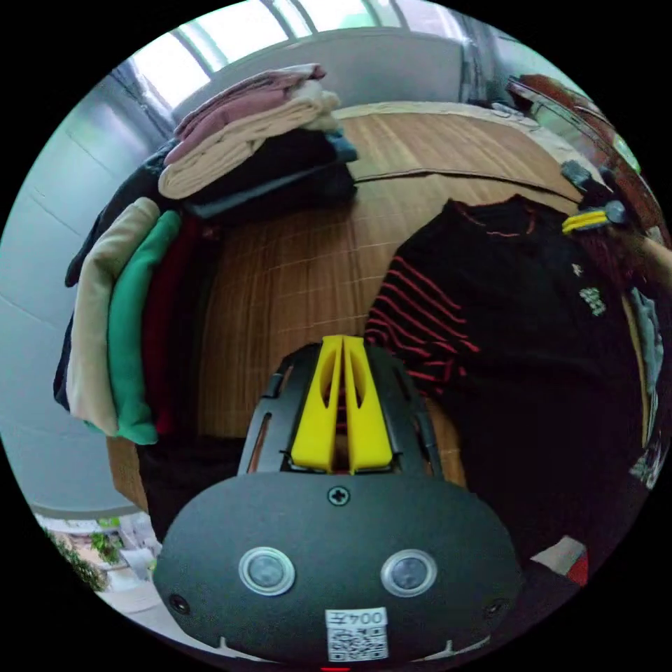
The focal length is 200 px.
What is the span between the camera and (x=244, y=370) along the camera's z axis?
278 millimetres

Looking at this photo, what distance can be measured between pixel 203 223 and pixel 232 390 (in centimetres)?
34.5

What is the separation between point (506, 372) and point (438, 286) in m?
0.142

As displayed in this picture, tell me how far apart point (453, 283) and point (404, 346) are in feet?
0.368

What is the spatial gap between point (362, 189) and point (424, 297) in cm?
27.4

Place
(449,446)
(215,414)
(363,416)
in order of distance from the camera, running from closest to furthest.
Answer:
1. (363,416)
2. (449,446)
3. (215,414)

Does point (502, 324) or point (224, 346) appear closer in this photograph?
point (502, 324)

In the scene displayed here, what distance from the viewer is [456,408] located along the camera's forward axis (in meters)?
0.201

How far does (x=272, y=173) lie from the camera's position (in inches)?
9.41

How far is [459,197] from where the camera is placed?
10.71 inches

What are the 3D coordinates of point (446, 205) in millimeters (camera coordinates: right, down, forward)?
(180, -232, 256)

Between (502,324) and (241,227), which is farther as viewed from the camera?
(241,227)

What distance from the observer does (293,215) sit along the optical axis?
1.136 feet

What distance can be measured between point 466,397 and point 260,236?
45.0cm

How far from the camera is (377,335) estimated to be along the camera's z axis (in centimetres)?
23.5

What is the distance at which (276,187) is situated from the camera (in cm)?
26.9

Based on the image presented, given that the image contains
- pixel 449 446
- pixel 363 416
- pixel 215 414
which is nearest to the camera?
pixel 363 416

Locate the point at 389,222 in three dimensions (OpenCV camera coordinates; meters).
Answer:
(0.084, -0.202, 0.291)

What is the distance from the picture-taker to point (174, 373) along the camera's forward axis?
0.252 m

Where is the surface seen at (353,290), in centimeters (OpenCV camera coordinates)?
(1.9, -7.4, 27.2)

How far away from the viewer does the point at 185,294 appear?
28.4cm

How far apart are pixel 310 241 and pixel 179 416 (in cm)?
37.2

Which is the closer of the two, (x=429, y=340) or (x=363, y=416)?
(x=363, y=416)
